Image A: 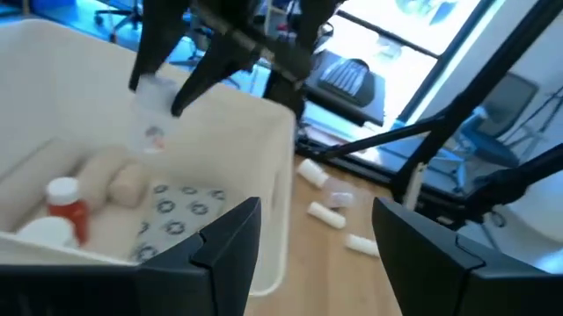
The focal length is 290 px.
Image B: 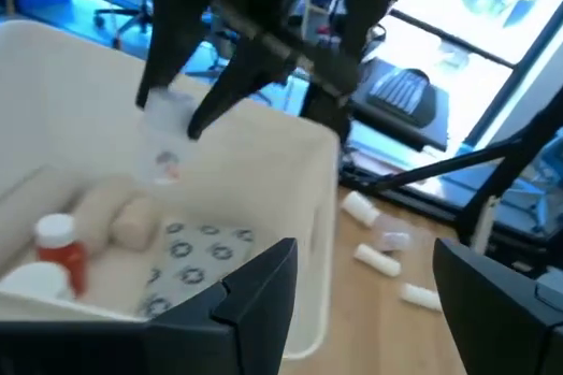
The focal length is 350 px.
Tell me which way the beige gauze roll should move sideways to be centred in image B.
right

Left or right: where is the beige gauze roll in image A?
left

